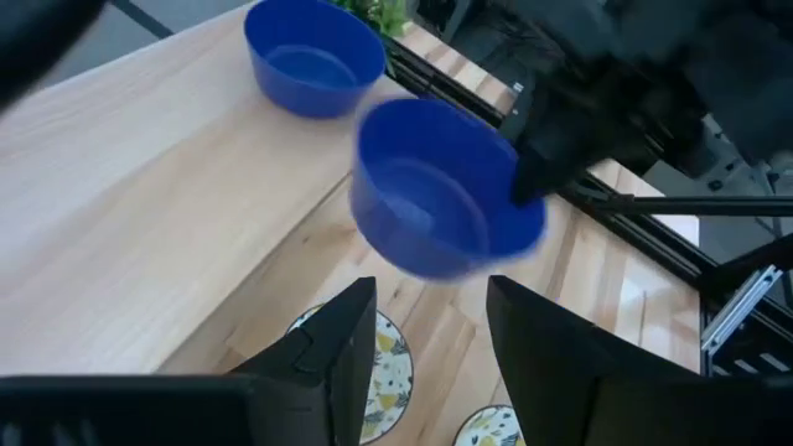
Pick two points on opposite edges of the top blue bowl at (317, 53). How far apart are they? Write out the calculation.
Actual size ≈ 11.1 cm
Opposite edges: (252, 58), (384, 58)
Size in the image = 384 - 252 = 132 px
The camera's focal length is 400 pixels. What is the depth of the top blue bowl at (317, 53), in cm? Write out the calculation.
Depth = focal length × actual size / size in the image = 400 × 11.1 / 132 = 33.6 cm
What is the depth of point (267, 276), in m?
0.420
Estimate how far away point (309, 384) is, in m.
0.052
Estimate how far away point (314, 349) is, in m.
0.066
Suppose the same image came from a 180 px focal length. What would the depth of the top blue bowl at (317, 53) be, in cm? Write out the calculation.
Depth = focal length × actual size / size in the image = 180 × 11.1 / 132 = 15.1 cm
